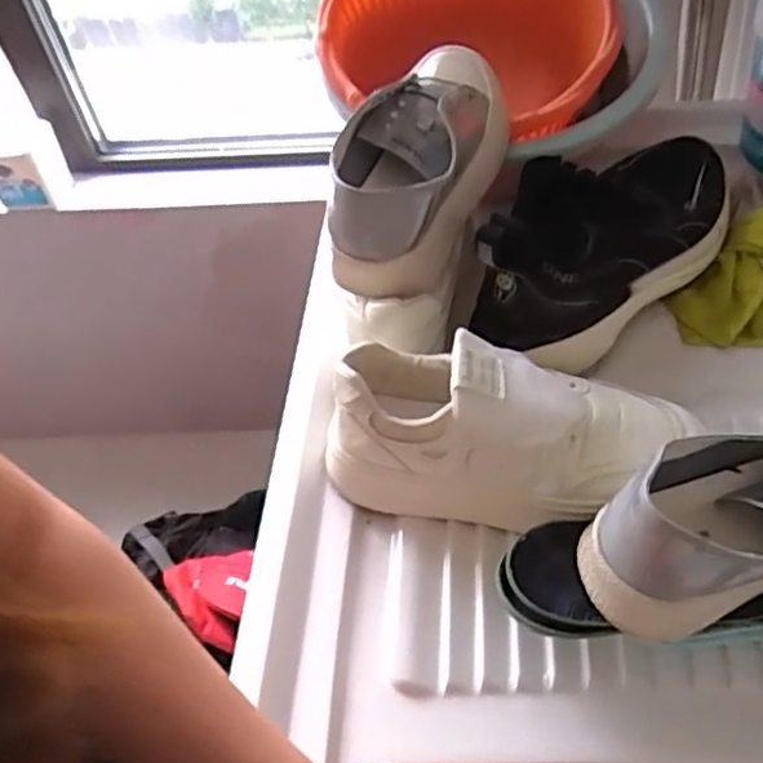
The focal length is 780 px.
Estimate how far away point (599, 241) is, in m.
0.60
